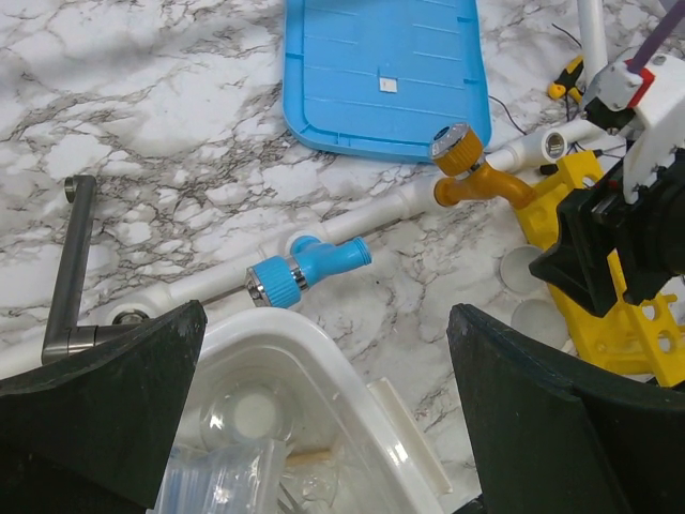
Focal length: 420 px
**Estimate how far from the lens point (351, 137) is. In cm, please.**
approx. 45.7 cm

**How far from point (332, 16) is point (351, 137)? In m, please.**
approx. 0.159 m

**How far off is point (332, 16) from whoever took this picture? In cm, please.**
approx. 49.0 cm

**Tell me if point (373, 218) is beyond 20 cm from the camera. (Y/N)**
Y

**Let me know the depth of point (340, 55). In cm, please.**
approx. 47.9 cm

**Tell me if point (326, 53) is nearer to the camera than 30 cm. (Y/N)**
N

